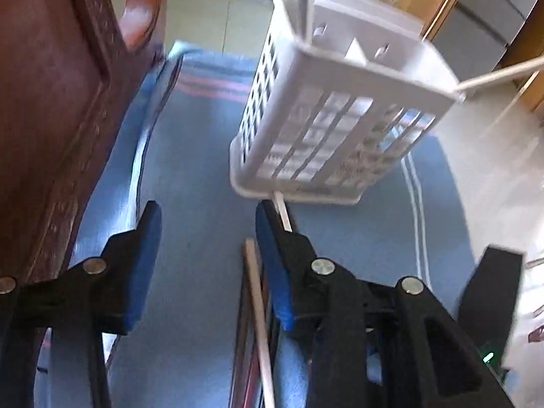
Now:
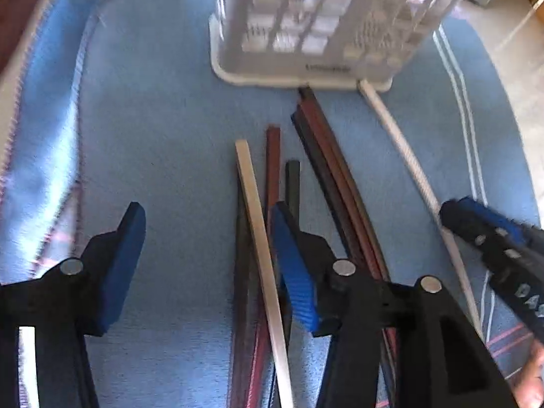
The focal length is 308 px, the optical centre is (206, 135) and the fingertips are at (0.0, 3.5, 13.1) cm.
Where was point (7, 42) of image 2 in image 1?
[102, 157]
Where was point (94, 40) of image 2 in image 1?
[147, 150]
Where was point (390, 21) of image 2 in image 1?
[361, 162]
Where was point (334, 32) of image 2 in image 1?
[320, 169]
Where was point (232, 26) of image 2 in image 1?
[253, 162]
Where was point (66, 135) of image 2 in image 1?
[123, 221]
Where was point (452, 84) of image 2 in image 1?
[410, 196]
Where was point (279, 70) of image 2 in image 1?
[278, 189]
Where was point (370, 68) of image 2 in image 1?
[344, 190]
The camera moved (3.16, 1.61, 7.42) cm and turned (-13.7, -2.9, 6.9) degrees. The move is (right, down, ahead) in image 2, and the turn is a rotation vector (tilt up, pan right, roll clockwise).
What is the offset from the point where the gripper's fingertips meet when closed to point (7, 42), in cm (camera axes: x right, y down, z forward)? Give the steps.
Same point in image 1: (102, 157)
Lens distortion: too large to triangulate
Estimated depth ≈ 11.1 cm
Right of the camera ≈ -8.8 cm
Down from the camera ≈ -4.1 cm
From the fingertips = (right, down, depth) − fingertips = (-8.8, -4.1, 11.1) − (0.0, 3.5, 13.1) = (-8.8, -7.6, -2.0) cm
Is that point where the fingertips would close? no
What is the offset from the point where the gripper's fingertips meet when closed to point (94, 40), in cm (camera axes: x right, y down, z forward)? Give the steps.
Same point in image 1: (147, 150)
Lens distortion: too large to triangulate
Estimated depth ≈ 17.6 cm
Right of the camera ≈ -6.9 cm
Down from the camera ≈ -5.9 cm
From the fingertips = (right, down, depth) − fingertips = (-6.9, -5.9, 17.6) − (0.0, 3.5, 13.1) = (-6.9, -9.4, 4.5) cm
Is that point where the fingertips would close? no
